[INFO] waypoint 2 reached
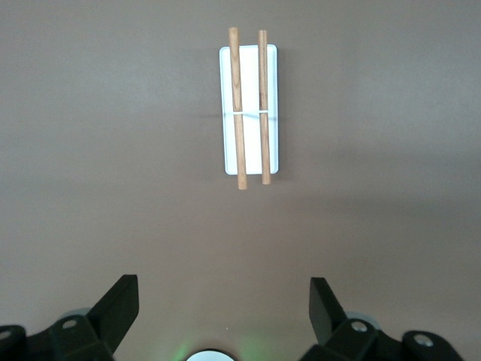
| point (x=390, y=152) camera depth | 22.1 inches |
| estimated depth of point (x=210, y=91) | 21.9 inches |
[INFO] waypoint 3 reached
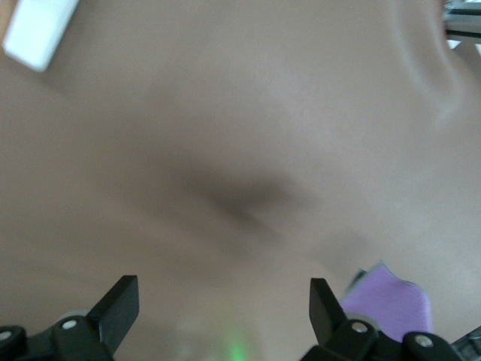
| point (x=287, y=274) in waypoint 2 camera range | 24.8 inches |
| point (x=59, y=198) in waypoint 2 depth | 24.4 inches |
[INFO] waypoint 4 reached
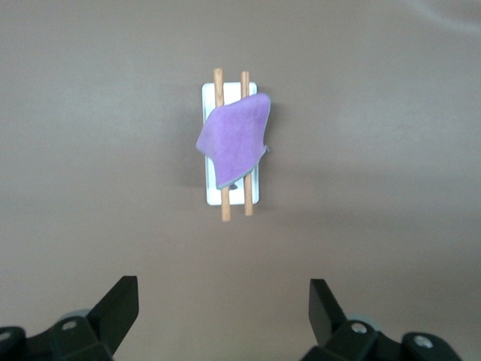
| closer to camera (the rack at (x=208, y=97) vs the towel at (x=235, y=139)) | the towel |
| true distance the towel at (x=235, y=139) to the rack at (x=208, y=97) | 5.8 inches |
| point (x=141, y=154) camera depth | 22.8 inches |
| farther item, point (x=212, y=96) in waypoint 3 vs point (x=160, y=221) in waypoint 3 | point (x=160, y=221) in waypoint 3 |
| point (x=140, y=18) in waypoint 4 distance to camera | 21.3 inches |
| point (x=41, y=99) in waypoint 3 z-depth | 15.1 inches |
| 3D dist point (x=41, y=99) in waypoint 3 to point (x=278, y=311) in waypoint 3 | 26.7 inches |
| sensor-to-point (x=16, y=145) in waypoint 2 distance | 23.5 inches |
